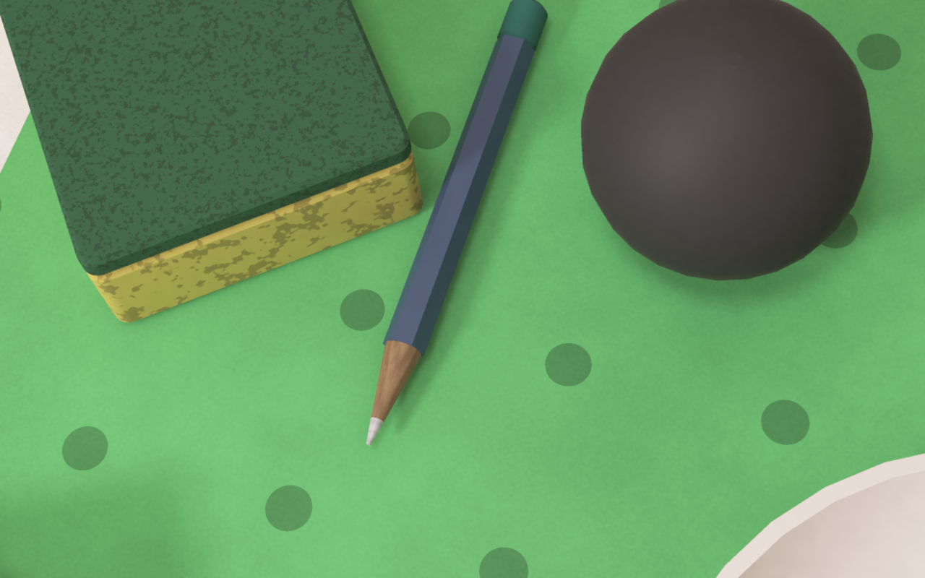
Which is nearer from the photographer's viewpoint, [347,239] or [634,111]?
[634,111]

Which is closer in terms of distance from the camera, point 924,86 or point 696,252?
point 696,252

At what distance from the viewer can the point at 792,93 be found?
295 mm

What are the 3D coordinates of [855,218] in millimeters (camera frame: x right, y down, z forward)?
(83, -15, 344)

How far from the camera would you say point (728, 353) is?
333 mm

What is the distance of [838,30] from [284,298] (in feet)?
0.448

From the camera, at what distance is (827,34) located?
1.017 feet

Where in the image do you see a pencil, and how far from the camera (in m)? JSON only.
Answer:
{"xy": [457, 204], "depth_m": 0.343}

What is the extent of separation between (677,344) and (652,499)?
3.4 cm

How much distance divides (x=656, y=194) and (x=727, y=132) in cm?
1.8

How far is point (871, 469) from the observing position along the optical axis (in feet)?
0.941

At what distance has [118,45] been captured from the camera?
0.340 meters

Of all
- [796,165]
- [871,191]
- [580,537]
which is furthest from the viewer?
[871,191]

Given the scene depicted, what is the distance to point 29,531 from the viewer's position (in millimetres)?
329

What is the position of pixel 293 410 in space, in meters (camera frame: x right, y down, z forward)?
(-0.035, 0.025, 0.336)

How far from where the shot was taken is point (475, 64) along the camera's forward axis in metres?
0.367

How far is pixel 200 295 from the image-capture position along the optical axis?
345 mm

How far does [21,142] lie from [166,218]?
2.53 inches
